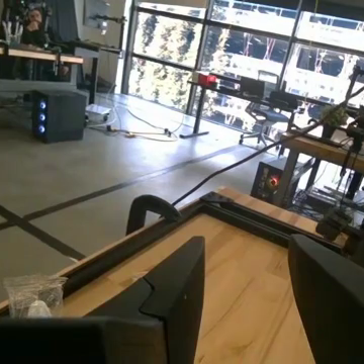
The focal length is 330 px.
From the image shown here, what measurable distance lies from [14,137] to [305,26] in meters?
3.763

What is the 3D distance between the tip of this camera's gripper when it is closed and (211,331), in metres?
0.345

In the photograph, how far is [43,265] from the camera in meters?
1.845

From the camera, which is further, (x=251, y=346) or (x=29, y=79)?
(x=29, y=79)

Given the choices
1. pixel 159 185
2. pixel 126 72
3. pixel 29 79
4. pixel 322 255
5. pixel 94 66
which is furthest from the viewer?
pixel 126 72

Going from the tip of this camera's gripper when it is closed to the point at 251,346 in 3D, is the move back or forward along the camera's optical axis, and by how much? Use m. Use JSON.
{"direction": "forward", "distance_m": 0.287}

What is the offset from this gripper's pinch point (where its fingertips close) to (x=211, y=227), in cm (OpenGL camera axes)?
(3.9, -7.3, -55.3)

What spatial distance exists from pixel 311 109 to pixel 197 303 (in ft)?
13.569

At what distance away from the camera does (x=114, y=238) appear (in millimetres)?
2180

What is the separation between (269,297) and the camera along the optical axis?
19.12 inches

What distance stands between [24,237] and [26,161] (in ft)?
4.069

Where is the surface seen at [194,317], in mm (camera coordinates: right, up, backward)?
(3, -35, -83)

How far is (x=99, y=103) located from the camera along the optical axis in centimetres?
505.6

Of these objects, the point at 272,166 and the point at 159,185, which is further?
the point at 159,185

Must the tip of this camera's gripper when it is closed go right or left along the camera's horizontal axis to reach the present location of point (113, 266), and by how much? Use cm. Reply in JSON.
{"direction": "left", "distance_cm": 12.3}

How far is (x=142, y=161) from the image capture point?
3.592 meters

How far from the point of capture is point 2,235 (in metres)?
2.044

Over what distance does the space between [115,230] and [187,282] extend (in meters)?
2.266

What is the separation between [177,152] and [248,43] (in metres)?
1.975

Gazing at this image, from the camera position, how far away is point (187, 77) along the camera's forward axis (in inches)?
202.11

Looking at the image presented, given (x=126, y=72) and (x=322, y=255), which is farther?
(x=126, y=72)

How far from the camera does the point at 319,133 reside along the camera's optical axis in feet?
7.082

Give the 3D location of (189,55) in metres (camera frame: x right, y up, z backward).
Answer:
(0.130, 1.954, -5.070)

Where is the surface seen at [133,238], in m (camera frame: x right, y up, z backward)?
(-0.078, -0.094, -0.561)

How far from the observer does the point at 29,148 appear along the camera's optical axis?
338.9 centimetres

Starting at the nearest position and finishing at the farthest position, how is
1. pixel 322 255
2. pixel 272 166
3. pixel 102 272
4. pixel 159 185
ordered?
pixel 322 255
pixel 102 272
pixel 272 166
pixel 159 185

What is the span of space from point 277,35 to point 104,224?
141.60 inches
